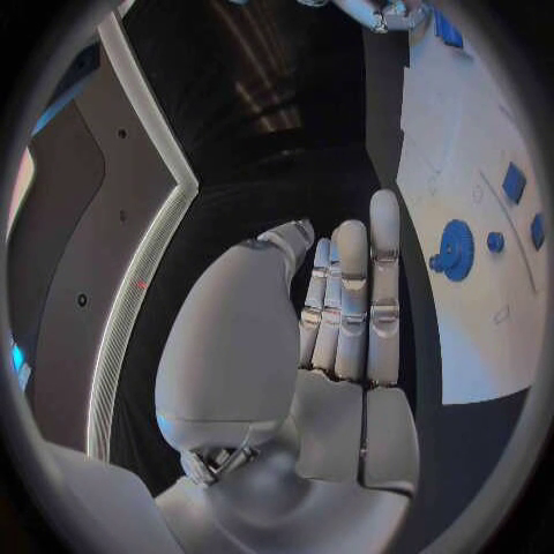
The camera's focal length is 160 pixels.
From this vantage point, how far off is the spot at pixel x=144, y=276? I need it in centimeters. 128.0 centimeters
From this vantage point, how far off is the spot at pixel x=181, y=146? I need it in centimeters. 142.0 centimeters
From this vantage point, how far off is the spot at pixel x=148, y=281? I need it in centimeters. 131.1 centimeters
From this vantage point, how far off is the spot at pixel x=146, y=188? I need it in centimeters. 127.2 centimeters
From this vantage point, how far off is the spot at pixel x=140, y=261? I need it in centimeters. 124.2 centimeters
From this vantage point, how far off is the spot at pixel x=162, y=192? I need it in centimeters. 141.8 centimeters
